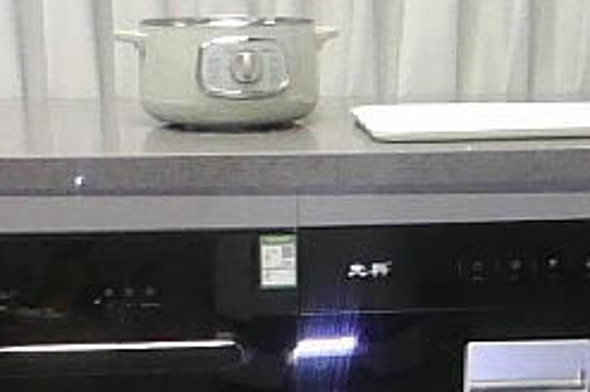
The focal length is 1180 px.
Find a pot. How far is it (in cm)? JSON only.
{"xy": [209, 70], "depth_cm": 150.1}
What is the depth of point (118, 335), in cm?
144.2
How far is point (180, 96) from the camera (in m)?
1.53
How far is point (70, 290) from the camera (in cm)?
141.9
